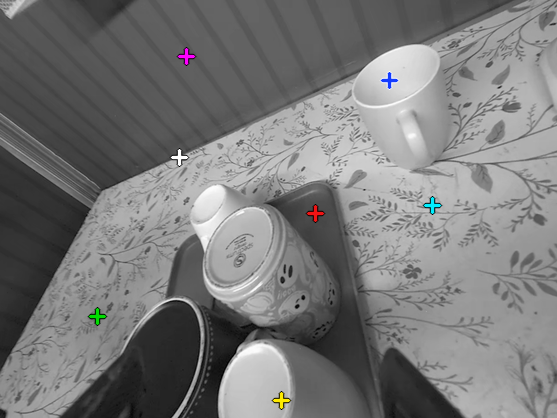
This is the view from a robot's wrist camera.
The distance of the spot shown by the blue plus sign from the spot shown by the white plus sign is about 0.505 m.
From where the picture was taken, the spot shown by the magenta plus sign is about 0.550 m away.
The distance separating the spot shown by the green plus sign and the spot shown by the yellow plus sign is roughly 0.462 m.
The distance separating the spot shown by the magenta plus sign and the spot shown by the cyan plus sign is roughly 0.477 m.
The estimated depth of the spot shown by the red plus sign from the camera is 0.395 m.
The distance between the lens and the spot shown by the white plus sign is 0.697 m.
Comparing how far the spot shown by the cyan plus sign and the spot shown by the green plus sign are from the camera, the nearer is the spot shown by the cyan plus sign.
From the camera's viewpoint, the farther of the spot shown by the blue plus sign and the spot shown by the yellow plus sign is the spot shown by the blue plus sign.
